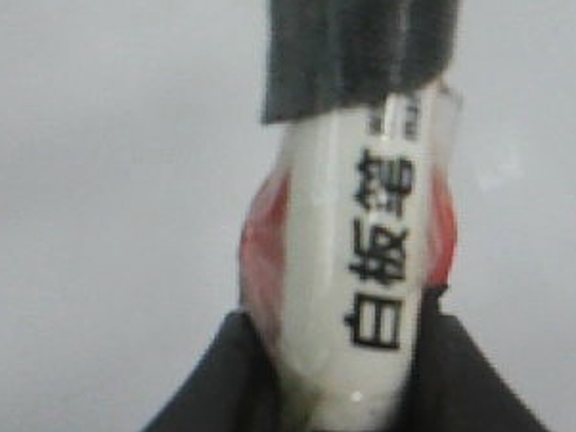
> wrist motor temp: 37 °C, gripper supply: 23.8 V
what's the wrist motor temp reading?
The wrist motor is at 37 °C.
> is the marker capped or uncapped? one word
Capped
> How far away from the viewer does the spot at pixel x=573, y=79 sit, in metres? Number only.
0.277
> Distance between the white marker at x=374, y=278 and the spot at pixel x=573, y=79 please
Answer in metres. Number only.
0.202
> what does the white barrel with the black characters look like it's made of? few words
smooth, shiny plastic
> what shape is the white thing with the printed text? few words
a long cylinder
